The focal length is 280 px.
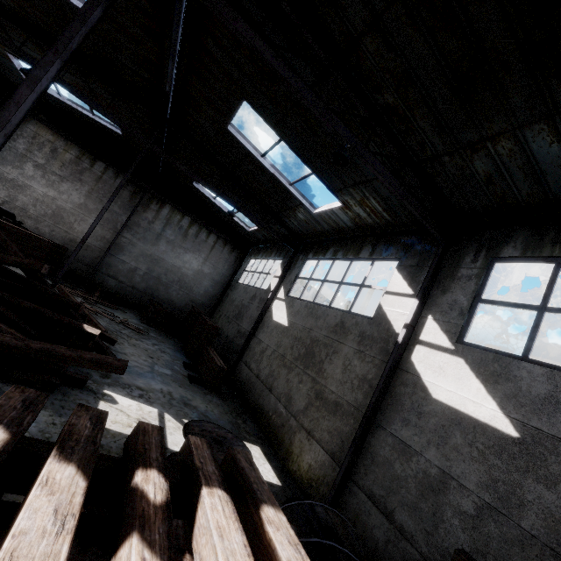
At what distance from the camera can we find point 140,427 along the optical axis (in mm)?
2439

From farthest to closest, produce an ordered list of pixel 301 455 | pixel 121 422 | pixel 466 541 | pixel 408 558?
1. pixel 301 455
2. pixel 121 422
3. pixel 408 558
4. pixel 466 541

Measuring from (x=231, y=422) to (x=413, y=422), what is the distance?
5638 mm

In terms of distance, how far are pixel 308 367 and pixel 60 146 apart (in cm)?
1886

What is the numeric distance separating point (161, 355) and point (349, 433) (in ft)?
28.1

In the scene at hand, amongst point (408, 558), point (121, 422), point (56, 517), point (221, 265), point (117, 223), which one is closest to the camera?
point (56, 517)

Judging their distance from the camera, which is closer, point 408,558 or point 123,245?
point 408,558

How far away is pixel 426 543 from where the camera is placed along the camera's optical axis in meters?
4.63

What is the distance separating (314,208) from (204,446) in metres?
9.90

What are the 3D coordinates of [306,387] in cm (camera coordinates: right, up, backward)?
(81, -337, -881)

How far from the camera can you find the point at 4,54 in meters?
11.9

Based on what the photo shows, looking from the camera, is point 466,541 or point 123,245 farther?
point 123,245

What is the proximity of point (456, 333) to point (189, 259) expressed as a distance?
17.5m

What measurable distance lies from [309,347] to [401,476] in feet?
15.5

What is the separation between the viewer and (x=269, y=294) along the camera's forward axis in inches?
576

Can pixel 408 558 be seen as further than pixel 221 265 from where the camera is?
No

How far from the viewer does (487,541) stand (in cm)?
409

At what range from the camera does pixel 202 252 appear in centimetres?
2027

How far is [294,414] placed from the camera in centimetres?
863

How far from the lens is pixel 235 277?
2114cm

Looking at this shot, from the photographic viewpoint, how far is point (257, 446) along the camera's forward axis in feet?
27.2

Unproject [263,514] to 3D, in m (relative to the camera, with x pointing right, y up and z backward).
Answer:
(-0.13, -1.81, -2.16)

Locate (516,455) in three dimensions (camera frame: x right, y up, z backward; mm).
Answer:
(3619, -2679, -4297)
